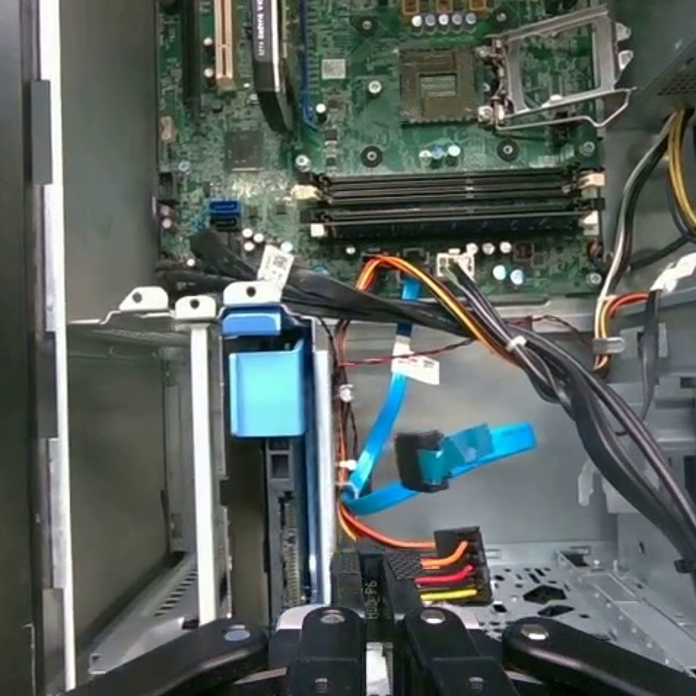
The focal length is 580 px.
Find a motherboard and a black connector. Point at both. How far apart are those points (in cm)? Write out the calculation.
Motherboard: at (336, 132), depth ≈ 32.0 cm
Black connector: at (450, 539), depth ≈ 18.6 cm
Difference in the image plane ≈ 18.7 cm
Depth difference = 32.0 - 18.6 = 13.4 cm
Total distance = √(difference in the image plane² + depth difference²) = √(18.7² + 13.4²) = 23.0 cm
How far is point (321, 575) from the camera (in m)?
0.187
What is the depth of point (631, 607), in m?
0.254
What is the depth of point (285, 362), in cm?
17.9
